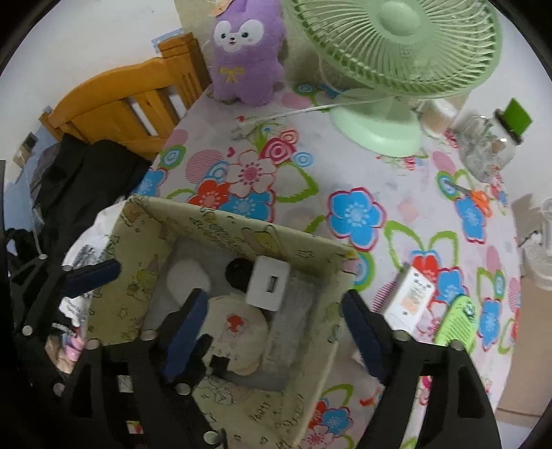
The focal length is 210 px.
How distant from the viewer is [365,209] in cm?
24.9

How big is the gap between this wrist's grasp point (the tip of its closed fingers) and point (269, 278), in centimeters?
3.1

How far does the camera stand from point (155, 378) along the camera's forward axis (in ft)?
0.17

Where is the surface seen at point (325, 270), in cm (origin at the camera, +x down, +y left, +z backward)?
(2.6, -3.9, -15.7)

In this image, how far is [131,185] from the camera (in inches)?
24.86

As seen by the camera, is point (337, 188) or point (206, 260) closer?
point (206, 260)

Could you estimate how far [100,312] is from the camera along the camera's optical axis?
0.14m

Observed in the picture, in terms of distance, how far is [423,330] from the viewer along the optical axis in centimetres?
19.3

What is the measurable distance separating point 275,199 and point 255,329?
15.4cm

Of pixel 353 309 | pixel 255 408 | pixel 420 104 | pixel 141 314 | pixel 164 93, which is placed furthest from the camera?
pixel 164 93

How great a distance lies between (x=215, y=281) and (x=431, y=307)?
0.866ft

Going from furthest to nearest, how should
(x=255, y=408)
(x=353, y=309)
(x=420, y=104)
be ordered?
(x=420, y=104), (x=255, y=408), (x=353, y=309)

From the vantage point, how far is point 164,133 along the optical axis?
544 millimetres

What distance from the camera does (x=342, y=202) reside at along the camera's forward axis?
0.25m

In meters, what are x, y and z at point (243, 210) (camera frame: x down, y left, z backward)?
(-0.033, 0.038, -0.260)

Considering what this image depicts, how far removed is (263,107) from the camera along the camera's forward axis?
33.0 cm

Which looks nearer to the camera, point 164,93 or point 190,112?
point 190,112

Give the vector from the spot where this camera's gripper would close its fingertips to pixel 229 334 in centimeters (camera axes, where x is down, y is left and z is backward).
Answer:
(5.4, 4.3, -5.0)

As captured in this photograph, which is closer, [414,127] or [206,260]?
[206,260]

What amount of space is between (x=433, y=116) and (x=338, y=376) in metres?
0.44

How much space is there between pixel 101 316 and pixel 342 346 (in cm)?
24.4

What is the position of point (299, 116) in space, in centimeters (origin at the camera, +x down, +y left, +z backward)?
(-20.0, -4.2, -31.4)

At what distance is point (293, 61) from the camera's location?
0.32 metres

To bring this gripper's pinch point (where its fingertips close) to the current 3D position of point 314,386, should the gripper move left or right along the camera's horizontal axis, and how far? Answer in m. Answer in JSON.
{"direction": "right", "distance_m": 0.024}

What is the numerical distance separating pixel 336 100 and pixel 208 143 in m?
0.23

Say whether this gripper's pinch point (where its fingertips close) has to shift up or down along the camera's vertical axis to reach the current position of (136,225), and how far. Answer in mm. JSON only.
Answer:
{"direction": "up", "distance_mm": 47}

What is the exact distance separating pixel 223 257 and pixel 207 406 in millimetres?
155
